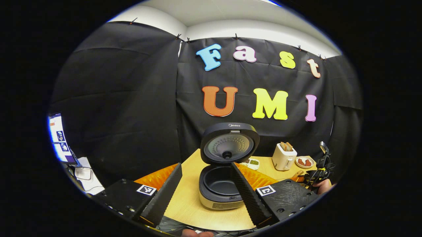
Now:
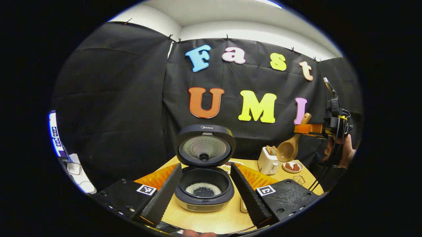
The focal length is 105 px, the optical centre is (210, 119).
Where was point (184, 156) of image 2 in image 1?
[207, 155]
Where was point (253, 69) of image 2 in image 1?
[264, 67]
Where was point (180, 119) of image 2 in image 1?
[195, 119]
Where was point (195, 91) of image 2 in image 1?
[209, 90]
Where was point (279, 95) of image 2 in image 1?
[290, 92]
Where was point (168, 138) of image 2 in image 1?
[183, 137]
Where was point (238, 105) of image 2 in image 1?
[252, 103]
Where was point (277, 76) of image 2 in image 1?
[287, 73]
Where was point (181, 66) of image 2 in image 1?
[192, 66]
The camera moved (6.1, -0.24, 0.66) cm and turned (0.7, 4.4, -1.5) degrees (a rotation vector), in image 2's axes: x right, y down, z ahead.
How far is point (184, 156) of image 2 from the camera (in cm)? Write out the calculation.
In image 1: (207, 155)
Lens distortion: too large to triangulate
Estimated depth ≈ 39.3 cm
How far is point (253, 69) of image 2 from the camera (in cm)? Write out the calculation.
In image 1: (264, 67)
Lens distortion: too large to triangulate
Estimated depth ≈ 81.0 cm
